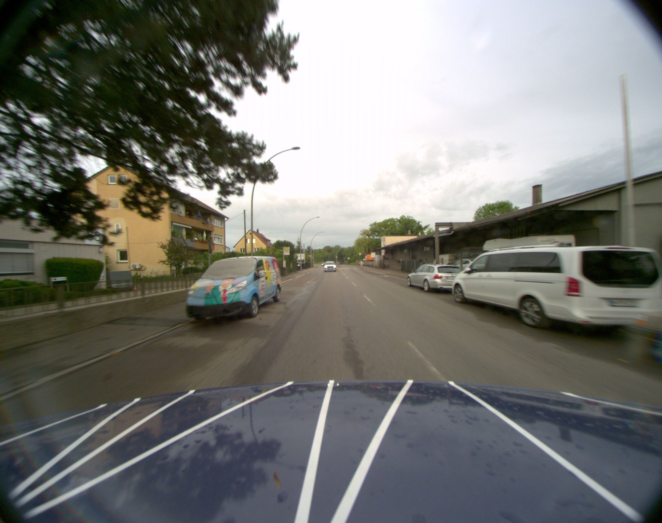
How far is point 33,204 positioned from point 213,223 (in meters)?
29.0

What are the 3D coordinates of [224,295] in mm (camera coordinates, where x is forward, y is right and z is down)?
(5911, -2748, 788)

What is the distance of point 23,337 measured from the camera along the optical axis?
14.7 feet

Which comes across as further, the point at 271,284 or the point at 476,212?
the point at 476,212

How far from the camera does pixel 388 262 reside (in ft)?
156

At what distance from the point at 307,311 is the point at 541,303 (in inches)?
240

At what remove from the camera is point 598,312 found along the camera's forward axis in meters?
4.33

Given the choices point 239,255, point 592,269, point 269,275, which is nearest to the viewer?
point 592,269

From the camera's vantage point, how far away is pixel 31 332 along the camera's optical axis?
461cm

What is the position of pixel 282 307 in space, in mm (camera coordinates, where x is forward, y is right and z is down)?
(8860, -1914, 1634)

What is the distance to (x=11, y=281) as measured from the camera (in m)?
11.9

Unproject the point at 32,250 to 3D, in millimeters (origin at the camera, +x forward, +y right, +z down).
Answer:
(13306, -17183, -787)

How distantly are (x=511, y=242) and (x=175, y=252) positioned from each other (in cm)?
2847

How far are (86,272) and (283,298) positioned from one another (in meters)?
13.6

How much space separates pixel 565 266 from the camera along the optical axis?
467cm

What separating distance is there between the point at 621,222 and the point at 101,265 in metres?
31.0

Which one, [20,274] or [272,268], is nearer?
[272,268]

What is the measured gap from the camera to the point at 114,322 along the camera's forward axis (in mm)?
6356

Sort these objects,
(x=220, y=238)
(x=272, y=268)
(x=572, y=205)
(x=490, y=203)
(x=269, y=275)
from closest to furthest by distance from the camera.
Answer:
(x=269, y=275) → (x=272, y=268) → (x=572, y=205) → (x=220, y=238) → (x=490, y=203)

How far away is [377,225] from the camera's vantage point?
2989 inches

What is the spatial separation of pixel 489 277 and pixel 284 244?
2817cm

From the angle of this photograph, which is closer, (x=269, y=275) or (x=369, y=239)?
(x=269, y=275)

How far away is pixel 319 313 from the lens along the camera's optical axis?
7.49 metres
